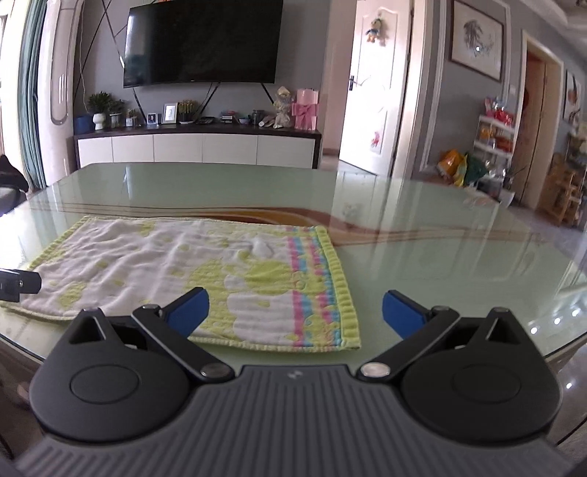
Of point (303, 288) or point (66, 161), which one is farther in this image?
point (66, 161)

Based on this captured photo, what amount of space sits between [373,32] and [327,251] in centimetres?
259.7

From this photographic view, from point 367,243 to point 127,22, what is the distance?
238.9 centimetres

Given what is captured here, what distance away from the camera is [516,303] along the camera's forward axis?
31.5cm

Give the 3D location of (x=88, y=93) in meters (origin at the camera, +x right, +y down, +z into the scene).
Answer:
(-1.738, -1.109, 1.581)

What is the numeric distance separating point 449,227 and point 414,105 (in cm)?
200.5

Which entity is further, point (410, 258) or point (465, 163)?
point (465, 163)

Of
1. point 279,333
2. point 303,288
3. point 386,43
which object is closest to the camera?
point 279,333

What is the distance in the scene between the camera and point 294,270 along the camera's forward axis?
1.053ft

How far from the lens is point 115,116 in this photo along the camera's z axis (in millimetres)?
1705

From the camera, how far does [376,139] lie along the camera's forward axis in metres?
2.43

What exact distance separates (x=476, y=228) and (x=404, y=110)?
2.00m

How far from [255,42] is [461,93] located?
1.92 meters

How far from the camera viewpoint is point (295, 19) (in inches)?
62.21

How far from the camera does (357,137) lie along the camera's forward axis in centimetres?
258.0

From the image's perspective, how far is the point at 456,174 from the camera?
7.410 feet

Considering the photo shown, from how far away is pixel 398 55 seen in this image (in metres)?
1.99

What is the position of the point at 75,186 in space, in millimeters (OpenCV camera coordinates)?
(-482, -87, 445)

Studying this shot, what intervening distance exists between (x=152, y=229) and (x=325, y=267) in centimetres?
24.8

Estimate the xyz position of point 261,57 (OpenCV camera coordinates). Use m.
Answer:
(-0.244, -1.193, 1.649)

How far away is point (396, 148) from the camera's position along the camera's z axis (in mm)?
2341

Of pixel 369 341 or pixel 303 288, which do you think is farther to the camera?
pixel 303 288

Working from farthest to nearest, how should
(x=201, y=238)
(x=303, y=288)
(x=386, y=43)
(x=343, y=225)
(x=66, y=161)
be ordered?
(x=386, y=43) > (x=66, y=161) > (x=343, y=225) > (x=201, y=238) > (x=303, y=288)
